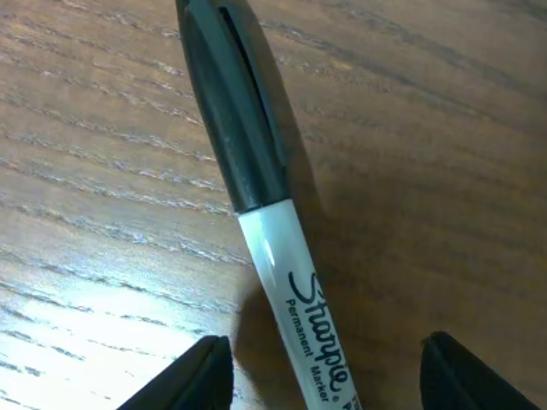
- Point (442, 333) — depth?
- 87 millimeters
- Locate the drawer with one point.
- not in frame
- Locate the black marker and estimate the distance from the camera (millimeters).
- (254, 183), 95 millimeters
